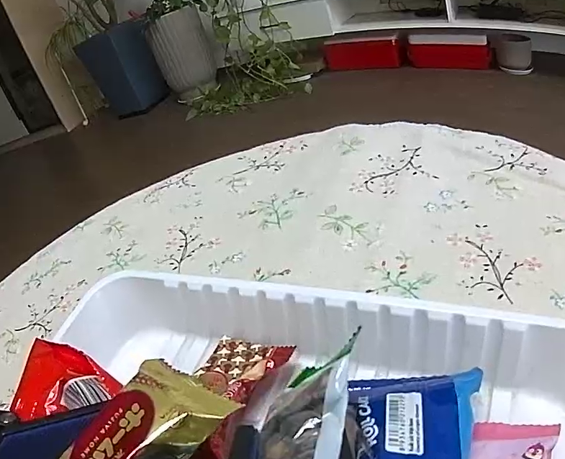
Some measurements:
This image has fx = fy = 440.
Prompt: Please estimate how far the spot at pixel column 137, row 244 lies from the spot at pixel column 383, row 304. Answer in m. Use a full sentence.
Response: The real-world distance between the spot at pixel column 137, row 244 and the spot at pixel column 383, row 304 is approximately 0.215 m.

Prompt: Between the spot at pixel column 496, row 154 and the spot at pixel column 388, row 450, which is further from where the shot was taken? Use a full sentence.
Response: Of the pair the spot at pixel column 388, row 450 and the spot at pixel column 496, row 154, the one farther out is the spot at pixel column 496, row 154.

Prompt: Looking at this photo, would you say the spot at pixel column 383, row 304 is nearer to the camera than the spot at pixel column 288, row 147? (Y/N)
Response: Y

